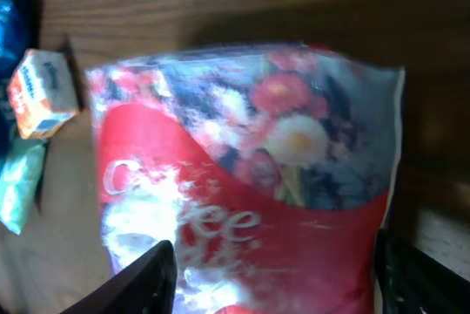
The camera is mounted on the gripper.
To hold on to the orange Kleenex tissue pack with a single half-width crop, which side should I cut away, left or right?
a. left b. right
Answer:
b
In a 180-degree rotated copy of this photo, is the gripper to the right of the orange Kleenex tissue pack?
a. yes b. no
Answer:
b
